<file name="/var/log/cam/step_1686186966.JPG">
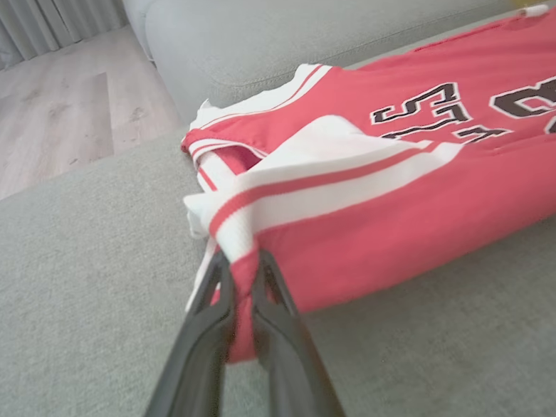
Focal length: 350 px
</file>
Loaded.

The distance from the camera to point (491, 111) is 239 millimetres.
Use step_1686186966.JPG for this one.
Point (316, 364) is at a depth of 66 millimetres.
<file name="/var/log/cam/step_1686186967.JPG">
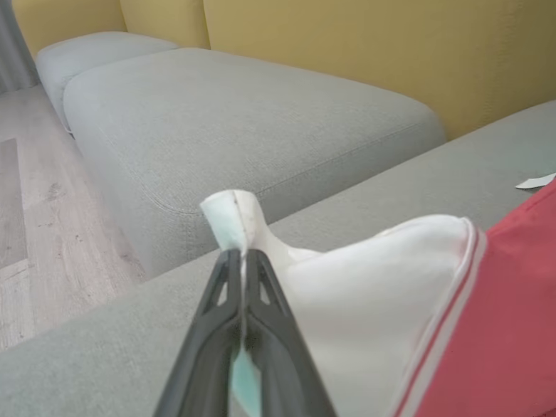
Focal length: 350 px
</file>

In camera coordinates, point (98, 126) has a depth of 746 millimetres.
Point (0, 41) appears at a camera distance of 2473 millimetres.
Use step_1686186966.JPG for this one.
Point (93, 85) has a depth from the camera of 1798 millimetres.
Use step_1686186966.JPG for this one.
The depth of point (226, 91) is 531 millimetres.
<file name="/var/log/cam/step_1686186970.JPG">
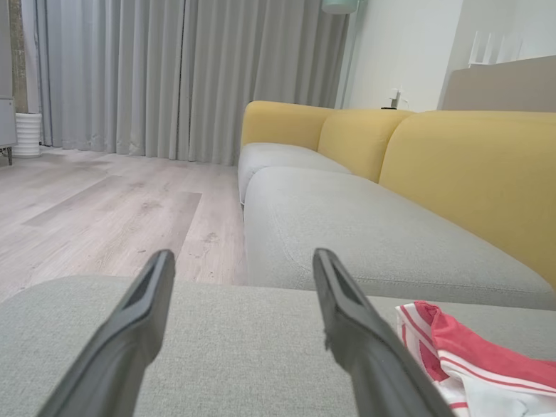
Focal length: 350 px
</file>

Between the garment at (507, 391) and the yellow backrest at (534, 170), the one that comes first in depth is the garment.
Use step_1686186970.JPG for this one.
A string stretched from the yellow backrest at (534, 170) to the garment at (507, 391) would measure 778 millimetres.
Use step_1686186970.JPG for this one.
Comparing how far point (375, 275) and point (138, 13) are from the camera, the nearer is point (375, 275).
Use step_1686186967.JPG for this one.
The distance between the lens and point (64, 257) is 882 millimetres.
